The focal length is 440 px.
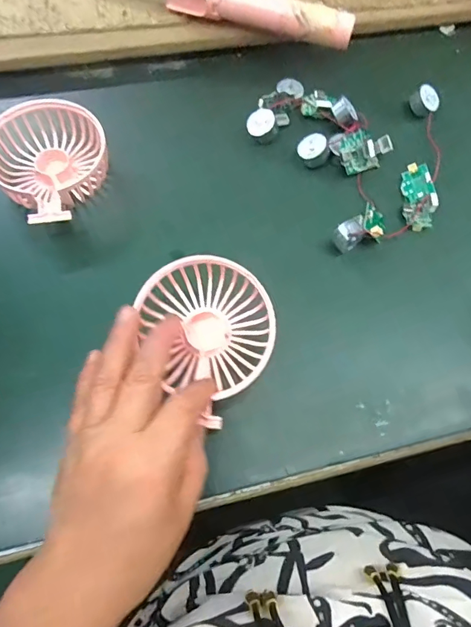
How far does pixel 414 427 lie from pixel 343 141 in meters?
0.23

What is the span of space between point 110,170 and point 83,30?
139mm

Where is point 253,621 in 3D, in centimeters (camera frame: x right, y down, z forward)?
(1.1, 18.6, 26.3)

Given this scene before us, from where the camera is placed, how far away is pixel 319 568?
0.33 m

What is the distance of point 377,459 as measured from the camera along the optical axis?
0.951ft

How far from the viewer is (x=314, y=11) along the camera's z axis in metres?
0.38

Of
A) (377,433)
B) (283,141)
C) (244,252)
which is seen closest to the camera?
(377,433)

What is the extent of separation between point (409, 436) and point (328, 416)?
0.06 m

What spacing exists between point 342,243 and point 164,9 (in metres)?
0.28

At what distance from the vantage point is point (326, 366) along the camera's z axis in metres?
0.31

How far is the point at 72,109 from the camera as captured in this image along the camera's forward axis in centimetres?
34.6

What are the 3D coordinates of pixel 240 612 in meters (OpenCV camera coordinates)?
(0.003, 0.192, 0.279)

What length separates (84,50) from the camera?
1.285 feet

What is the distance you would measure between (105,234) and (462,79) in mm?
373

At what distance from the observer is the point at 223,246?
13.48 inches

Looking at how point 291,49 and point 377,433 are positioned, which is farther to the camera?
point 291,49

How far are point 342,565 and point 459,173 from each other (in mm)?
334

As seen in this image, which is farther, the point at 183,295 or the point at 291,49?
the point at 291,49

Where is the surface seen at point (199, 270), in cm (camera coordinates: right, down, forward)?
(-2.5, -3.0, 30.5)

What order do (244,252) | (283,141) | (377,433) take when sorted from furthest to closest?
1. (283,141)
2. (244,252)
3. (377,433)

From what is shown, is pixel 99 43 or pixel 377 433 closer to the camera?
pixel 377 433

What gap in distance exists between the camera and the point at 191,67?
0.41 m

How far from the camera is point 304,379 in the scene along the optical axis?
0.988 ft
